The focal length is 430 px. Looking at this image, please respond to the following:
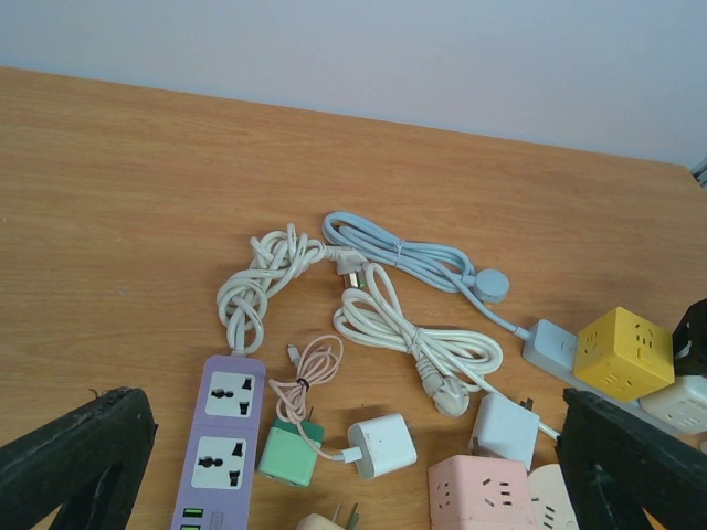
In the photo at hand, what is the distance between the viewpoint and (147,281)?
40.3cm

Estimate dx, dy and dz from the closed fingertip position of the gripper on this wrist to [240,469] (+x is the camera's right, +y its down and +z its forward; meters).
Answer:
(-0.079, 0.115, 0.211)

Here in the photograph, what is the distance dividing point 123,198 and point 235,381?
9.60 inches

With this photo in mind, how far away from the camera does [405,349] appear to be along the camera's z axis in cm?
41.2

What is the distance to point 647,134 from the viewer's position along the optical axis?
28.67 inches

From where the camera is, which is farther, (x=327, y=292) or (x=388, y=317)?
(x=327, y=292)

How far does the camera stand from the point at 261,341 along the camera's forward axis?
381mm

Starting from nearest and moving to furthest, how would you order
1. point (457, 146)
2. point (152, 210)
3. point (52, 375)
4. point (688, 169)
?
point (52, 375) < point (152, 210) < point (457, 146) < point (688, 169)

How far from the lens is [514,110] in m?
0.658

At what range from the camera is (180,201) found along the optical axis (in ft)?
1.528

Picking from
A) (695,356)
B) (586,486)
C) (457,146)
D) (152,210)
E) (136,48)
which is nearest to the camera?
(586,486)

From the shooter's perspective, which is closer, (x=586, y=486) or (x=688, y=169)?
(x=586, y=486)

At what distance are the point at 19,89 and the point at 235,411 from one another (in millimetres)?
468

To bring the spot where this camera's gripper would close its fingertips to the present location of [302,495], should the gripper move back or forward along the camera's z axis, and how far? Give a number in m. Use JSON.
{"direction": "forward", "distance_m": 0.238}

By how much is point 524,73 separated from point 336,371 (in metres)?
0.496

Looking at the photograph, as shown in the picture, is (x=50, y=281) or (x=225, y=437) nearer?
(x=225, y=437)

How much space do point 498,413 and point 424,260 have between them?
17.2 centimetres

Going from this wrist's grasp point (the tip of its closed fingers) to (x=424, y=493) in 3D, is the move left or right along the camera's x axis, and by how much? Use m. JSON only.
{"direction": "right", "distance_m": 0.061}

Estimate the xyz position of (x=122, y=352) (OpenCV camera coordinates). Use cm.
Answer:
(-19.1, 7.6, 36.0)

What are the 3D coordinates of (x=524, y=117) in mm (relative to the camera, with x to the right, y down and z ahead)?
(272, -226, 672)

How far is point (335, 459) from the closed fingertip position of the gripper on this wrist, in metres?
0.263

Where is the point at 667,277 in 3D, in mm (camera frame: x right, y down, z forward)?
(443, 22, 596)

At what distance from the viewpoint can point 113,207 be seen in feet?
1.444

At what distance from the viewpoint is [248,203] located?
487 mm

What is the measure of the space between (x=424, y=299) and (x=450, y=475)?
0.189 metres

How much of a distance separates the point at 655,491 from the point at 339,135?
1.885 ft

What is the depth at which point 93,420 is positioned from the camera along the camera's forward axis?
76 mm
